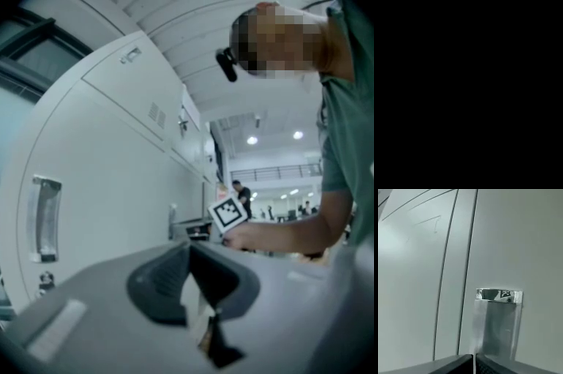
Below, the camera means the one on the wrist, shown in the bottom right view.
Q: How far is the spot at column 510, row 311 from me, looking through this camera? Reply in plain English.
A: 88 mm from the camera.
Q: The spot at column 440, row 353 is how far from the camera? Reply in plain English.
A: The depth is 113 mm.
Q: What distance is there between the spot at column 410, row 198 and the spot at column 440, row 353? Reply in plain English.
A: I get 282 mm.
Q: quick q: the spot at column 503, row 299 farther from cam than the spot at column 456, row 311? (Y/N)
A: N.
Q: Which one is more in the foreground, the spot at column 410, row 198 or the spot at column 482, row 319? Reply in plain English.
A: Going with the spot at column 482, row 319.
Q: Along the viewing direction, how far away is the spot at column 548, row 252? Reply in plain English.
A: 82 mm from the camera.
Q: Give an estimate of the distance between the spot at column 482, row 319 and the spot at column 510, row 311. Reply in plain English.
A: Looks like 25 mm.
